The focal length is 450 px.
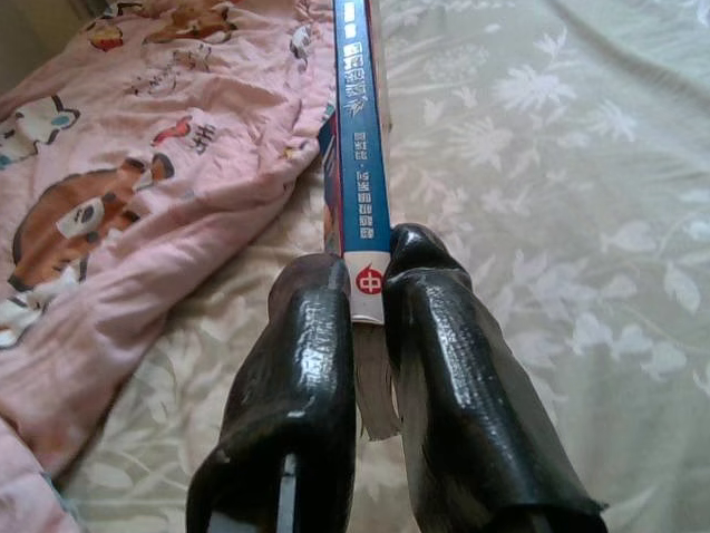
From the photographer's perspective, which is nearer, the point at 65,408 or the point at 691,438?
the point at 691,438

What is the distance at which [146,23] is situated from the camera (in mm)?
913

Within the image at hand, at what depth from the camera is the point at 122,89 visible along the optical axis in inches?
28.60

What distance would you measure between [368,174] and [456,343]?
0.197ft

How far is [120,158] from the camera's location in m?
0.572

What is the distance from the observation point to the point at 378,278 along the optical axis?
95 mm

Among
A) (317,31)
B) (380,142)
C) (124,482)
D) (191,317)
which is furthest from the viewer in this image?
(317,31)

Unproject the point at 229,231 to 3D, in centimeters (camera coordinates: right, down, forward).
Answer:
(-12.4, -3.4, 43.0)

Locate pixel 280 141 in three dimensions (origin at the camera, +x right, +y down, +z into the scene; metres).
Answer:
(-0.088, -0.145, 0.512)

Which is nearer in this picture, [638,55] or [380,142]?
[380,142]

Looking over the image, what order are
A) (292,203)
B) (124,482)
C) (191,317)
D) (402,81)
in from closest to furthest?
(124,482) → (191,317) → (292,203) → (402,81)

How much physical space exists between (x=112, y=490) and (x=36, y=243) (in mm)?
319

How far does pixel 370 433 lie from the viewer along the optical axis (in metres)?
0.098

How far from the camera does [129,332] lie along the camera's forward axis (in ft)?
1.218

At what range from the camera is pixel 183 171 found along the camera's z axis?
51.7 cm

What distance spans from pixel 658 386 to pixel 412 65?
1.630 ft

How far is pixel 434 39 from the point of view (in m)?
0.643

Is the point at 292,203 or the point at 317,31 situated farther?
the point at 317,31

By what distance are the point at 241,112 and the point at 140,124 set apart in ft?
0.516

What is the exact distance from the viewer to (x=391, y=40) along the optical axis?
2.197 feet

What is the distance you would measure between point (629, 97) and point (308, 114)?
0.361 m

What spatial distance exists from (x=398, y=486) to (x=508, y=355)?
0.810 ft

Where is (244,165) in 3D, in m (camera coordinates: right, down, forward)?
(-0.127, -0.115, 0.503)
